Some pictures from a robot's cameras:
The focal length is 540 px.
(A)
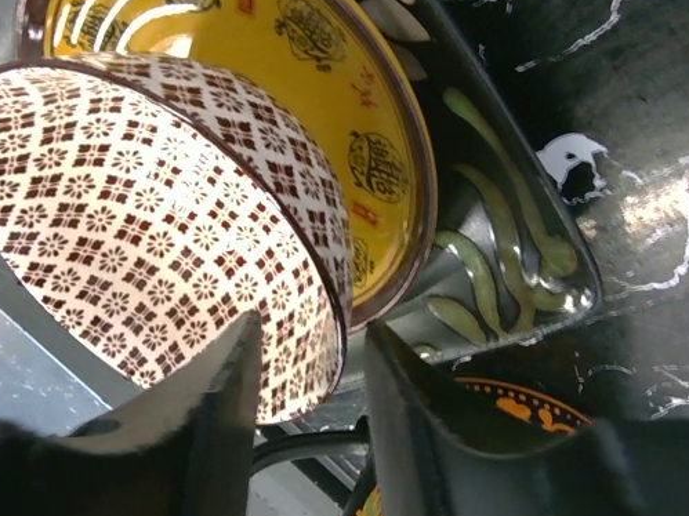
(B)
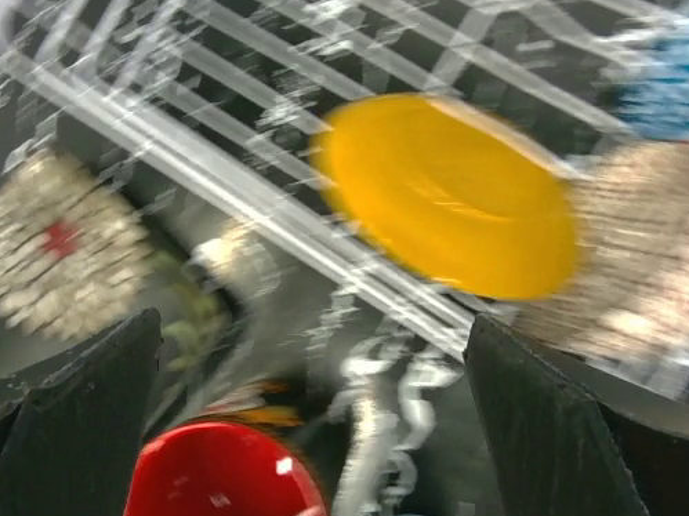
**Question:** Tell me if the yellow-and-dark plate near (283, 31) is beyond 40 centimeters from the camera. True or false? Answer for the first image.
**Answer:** False.

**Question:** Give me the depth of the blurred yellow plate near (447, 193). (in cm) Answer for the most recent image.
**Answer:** 26.3 centimeters.

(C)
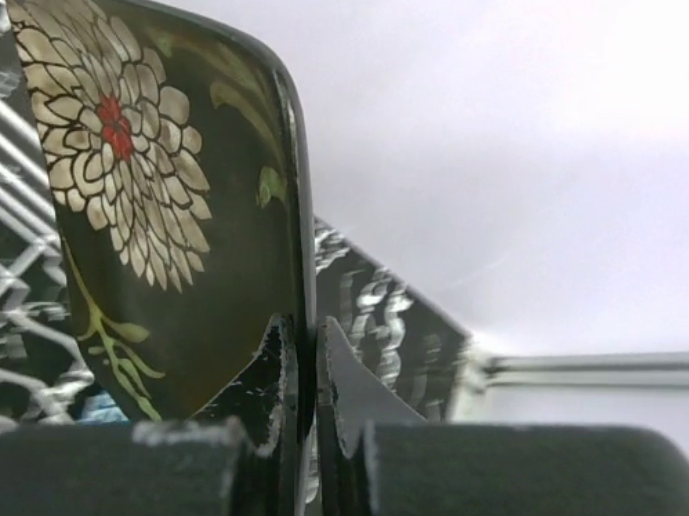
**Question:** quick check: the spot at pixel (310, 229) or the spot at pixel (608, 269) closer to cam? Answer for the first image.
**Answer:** The spot at pixel (310, 229).

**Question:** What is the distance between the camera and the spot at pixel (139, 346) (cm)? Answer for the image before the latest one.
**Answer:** 12.9 centimeters.

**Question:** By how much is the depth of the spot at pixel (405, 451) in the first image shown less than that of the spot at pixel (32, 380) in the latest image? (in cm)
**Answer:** 31.0 centimeters.

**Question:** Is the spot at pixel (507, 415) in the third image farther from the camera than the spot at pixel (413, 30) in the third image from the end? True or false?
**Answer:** True.

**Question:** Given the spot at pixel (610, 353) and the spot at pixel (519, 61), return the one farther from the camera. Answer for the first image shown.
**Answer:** The spot at pixel (610, 353).

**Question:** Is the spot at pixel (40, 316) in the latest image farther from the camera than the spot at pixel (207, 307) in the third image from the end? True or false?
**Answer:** True.

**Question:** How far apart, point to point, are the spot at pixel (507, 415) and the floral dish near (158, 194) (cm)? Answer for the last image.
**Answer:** 62.0 centimeters.

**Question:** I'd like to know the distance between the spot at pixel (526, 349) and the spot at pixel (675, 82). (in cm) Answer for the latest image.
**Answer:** 41.2 centimeters.

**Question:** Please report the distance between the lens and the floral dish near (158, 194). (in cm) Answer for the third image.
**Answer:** 15.5 centimeters.

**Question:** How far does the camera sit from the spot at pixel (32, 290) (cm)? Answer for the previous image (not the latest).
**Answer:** 38.6 centimeters.

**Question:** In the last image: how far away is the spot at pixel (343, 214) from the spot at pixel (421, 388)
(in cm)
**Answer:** 23.1 centimeters.

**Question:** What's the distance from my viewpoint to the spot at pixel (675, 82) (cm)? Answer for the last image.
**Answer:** 29.4 centimeters.

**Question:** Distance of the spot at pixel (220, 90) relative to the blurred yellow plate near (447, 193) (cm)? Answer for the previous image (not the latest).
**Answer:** 20.0 centimeters.

